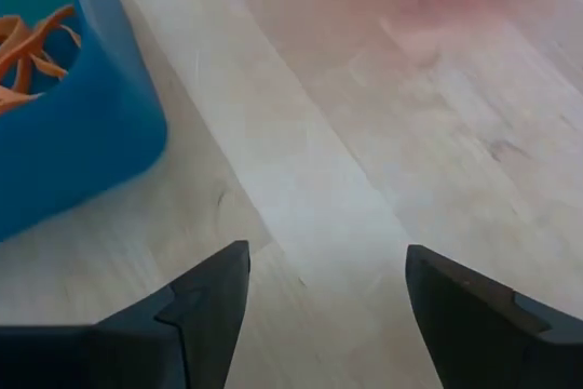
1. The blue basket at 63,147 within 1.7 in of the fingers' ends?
nope
